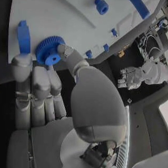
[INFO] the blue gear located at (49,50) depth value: 106 millimetres
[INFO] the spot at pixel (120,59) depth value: 2455 millimetres
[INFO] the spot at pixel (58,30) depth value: 95 millimetres
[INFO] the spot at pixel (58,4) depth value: 57 millimetres
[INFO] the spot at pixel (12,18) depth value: 33 millimetres
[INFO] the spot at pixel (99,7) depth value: 63 millimetres
